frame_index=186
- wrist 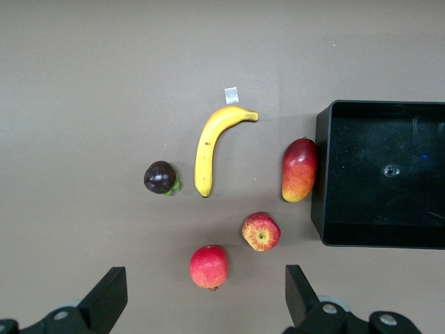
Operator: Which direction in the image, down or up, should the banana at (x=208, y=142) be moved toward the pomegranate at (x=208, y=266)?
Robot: down
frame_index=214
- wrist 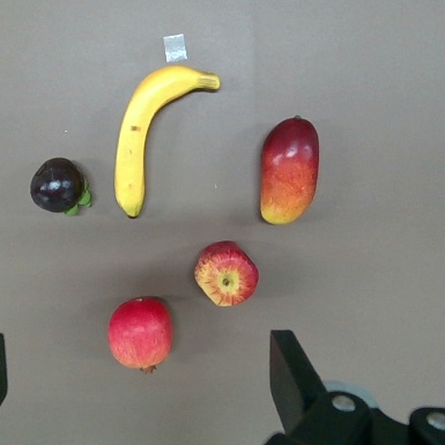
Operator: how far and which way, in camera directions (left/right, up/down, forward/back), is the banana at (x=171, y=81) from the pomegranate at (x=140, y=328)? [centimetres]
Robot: right by 3.5, up by 27.4, back by 0.6
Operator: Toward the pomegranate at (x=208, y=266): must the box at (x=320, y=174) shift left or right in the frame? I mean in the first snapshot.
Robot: left
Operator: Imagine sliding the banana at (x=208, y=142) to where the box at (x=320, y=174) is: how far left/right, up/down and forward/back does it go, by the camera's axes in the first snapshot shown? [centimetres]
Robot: right by 19.6, down by 5.7, back by 3.0
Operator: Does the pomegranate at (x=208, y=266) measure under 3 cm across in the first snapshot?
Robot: No.
